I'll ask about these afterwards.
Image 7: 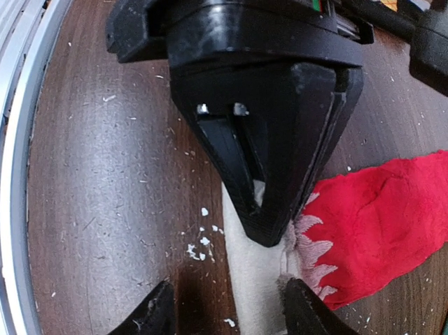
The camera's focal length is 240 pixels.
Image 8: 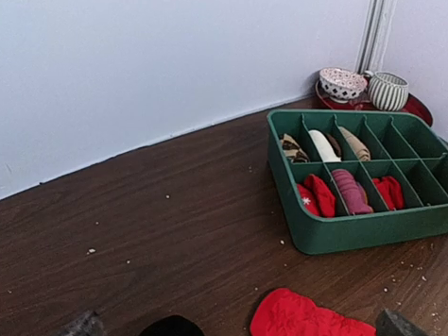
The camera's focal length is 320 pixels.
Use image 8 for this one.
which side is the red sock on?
right
